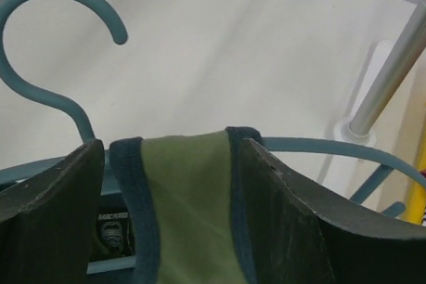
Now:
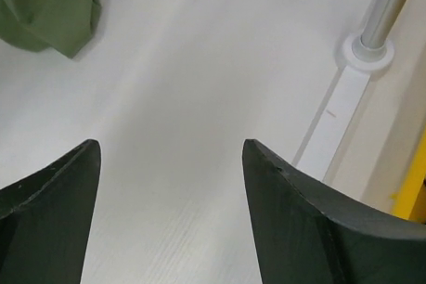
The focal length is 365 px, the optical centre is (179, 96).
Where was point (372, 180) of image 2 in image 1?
hidden
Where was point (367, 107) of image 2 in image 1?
[355, 185]
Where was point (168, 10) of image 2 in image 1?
[177, 88]
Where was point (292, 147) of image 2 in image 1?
hidden
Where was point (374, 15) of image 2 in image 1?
[363, 109]
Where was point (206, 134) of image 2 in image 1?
hidden
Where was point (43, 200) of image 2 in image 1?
on the gripper
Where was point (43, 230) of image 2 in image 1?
on the gripper
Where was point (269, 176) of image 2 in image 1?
on the gripper
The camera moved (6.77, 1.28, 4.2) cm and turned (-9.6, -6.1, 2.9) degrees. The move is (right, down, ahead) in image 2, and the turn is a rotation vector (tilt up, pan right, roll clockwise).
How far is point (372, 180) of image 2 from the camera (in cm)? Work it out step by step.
Same point in image 1: hidden, so can't triangulate
Estimated depth: about 37.8 cm
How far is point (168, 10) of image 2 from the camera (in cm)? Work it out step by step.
Same point in image 1: (177, 88)
Lens distortion: small
Corrected for the turn = (177, 88) rotated by (9.6, 6.1, -2.9) degrees = (214, 25)
Disparity in x = 214 - 168 = 46 px
Pixels from centre = 214 - 179 = 35 px
Depth = (focal length * move right - pixels from centre * move ahead) / disparity = (365 * 6.77 - 35 * 4.2) / 46 = (2471.05 - 147) / 46 = 2324.05 / 46 = 50.5 cm
